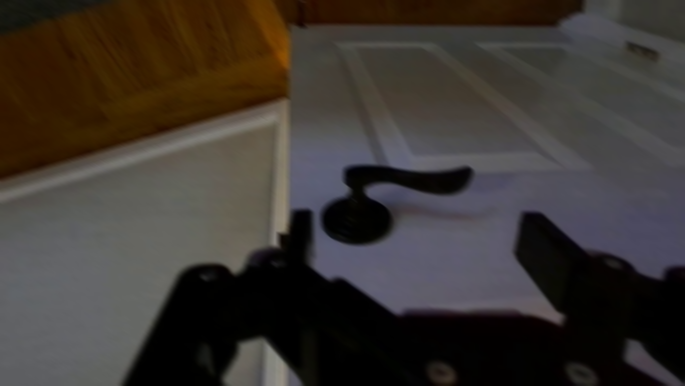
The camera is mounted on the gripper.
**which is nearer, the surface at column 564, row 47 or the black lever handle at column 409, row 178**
The black lever handle at column 409, row 178

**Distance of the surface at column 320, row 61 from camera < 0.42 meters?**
No

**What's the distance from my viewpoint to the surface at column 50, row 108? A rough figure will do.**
1.25 meters

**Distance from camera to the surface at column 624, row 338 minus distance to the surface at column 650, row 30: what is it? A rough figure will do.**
-0.94 meters

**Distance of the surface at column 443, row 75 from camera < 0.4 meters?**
No

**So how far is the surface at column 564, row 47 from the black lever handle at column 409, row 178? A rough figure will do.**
0.99 meters

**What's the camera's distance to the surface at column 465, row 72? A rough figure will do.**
0.82 meters

